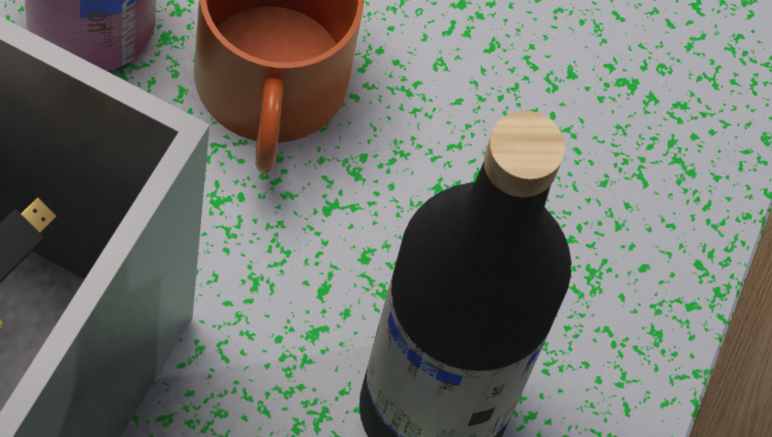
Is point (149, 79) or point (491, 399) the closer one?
point (491, 399)

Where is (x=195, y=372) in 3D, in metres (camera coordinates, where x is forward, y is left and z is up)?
(1.223, 0.096, -0.078)

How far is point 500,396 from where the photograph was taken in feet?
3.67

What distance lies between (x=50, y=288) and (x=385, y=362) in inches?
7.86

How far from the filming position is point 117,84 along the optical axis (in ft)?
3.41

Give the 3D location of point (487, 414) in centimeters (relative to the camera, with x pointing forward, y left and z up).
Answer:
(113.7, -4.8, -9.2)

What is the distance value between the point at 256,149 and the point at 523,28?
0.17 metres

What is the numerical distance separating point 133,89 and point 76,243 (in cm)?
17.9

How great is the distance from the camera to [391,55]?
1.31 m

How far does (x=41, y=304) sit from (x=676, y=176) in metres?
0.34

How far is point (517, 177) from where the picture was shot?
95.1 centimetres

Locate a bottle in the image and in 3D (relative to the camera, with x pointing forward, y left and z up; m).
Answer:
(472, 294), at (1.028, -0.037, -0.032)

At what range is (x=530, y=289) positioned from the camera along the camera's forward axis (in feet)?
3.38

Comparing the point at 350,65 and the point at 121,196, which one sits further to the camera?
the point at 350,65

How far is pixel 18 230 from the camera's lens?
1.08 m

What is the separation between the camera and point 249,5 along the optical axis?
1.30 m

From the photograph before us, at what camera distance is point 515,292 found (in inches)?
40.47

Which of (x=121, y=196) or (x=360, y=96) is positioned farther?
(x=360, y=96)
